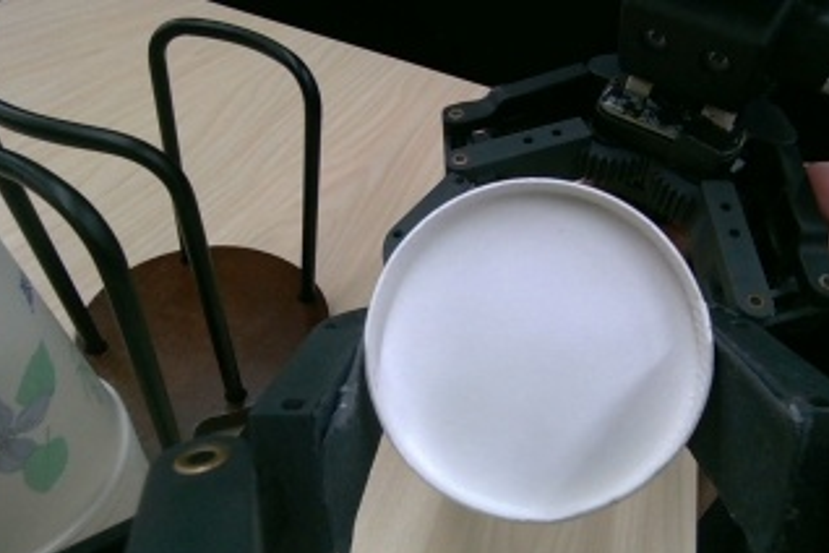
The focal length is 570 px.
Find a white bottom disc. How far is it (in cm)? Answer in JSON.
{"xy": [538, 345], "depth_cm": 8.7}
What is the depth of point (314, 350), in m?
0.09
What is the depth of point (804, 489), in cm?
7.0
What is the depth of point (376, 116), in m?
0.45
